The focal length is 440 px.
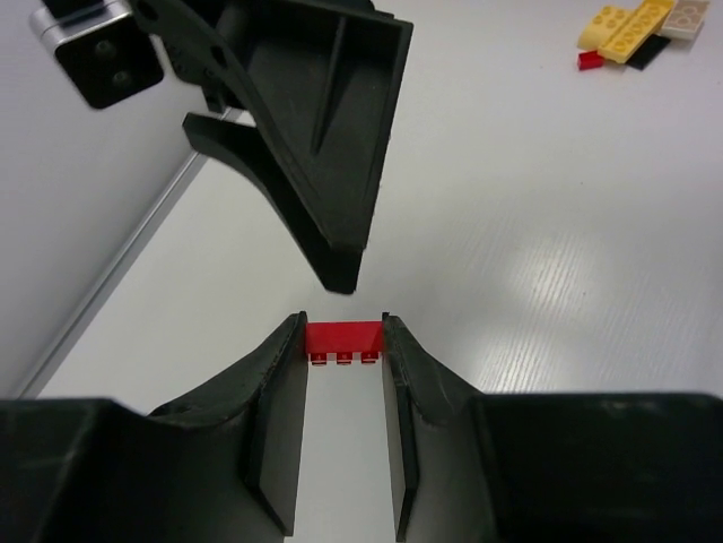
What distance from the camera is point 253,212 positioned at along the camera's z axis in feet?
1.793

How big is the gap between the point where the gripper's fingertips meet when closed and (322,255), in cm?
5.4

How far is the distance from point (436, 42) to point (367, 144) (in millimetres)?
519

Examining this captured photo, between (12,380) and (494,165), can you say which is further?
(12,380)

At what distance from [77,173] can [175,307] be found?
0.221 metres

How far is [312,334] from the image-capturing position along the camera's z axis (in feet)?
0.449

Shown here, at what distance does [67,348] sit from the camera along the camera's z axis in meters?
0.570

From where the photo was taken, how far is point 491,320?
0.402m

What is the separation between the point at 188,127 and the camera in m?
0.216

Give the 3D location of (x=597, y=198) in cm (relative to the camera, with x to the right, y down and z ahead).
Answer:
(22.5, -7.1, 42.7)

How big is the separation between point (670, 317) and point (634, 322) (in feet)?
0.091

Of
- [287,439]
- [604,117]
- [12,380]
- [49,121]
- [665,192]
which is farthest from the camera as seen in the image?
[12,380]

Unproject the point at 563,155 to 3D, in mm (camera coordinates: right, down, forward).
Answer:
(206, -121, 459)

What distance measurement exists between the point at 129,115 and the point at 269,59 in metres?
0.526

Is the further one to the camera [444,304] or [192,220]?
[192,220]

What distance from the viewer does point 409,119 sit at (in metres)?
0.541

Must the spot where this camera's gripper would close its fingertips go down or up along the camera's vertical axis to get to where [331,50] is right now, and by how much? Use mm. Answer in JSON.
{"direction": "up", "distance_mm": 101}

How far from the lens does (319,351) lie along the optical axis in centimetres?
13.5

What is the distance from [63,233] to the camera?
1.843ft

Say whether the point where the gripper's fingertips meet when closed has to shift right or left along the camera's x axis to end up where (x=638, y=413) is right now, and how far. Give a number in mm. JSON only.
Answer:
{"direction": "right", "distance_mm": 27}

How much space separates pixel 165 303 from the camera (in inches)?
20.50

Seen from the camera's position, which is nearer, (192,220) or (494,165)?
(494,165)

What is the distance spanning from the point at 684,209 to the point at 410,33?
1.212 ft

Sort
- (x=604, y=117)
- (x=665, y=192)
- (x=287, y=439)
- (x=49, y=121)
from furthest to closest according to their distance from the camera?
(x=49, y=121), (x=604, y=117), (x=665, y=192), (x=287, y=439)

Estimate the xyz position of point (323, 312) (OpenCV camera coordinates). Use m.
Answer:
(-0.043, 0.042, 0.455)

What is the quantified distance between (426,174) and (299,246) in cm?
33.0

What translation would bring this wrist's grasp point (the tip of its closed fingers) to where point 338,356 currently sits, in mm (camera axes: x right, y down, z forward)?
(-2, 7, -15)
